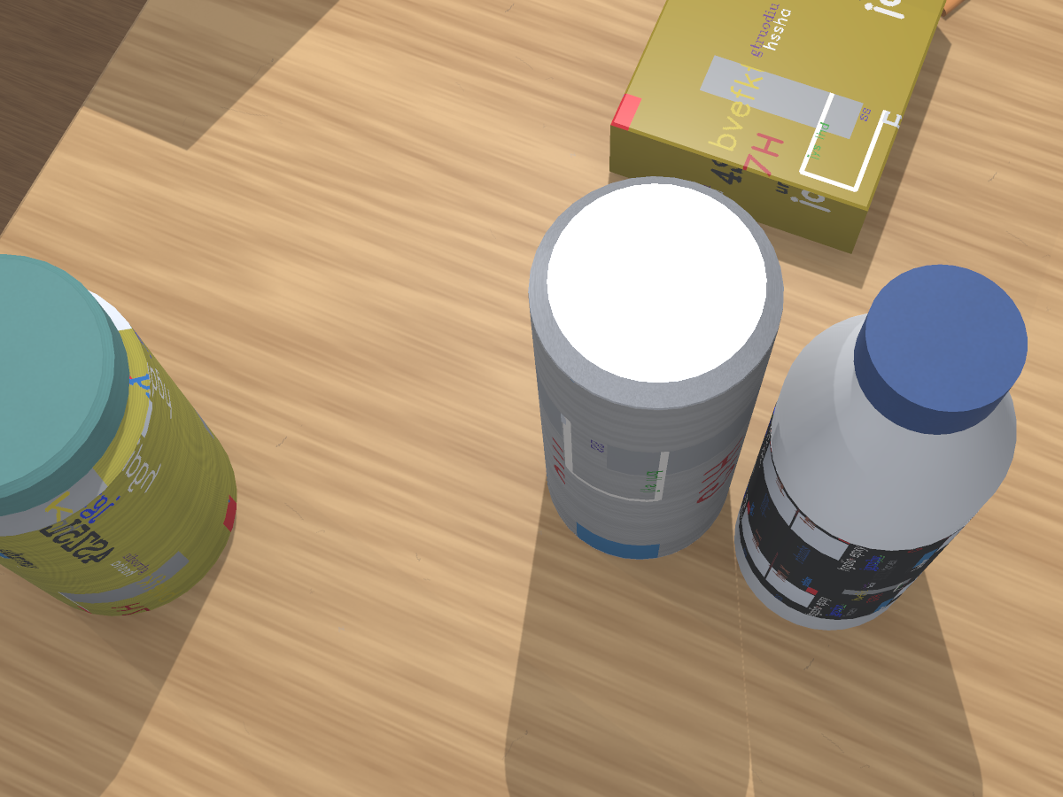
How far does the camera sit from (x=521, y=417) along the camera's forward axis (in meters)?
0.43

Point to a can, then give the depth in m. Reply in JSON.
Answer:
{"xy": [649, 358], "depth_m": 0.287}

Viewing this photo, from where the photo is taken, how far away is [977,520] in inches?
16.13

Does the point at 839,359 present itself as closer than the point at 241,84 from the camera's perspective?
Yes

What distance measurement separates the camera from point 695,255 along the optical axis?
0.966 ft

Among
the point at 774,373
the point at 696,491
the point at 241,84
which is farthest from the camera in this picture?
the point at 241,84

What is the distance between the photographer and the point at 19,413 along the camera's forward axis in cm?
31.1

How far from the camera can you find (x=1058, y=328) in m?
0.43

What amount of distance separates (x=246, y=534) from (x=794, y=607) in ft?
0.52

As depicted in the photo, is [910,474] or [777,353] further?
[777,353]

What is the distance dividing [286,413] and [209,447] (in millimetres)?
44

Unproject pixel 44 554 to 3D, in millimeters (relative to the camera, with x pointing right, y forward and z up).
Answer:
(-116, 339, -37)

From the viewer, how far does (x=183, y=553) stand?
38.5cm

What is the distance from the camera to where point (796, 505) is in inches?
12.61

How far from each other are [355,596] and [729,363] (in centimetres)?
16.5

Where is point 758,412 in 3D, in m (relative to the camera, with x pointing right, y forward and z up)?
(0.067, 0.424, -0.004)

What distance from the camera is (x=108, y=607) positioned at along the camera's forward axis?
39.3cm

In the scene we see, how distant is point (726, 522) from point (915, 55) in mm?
153
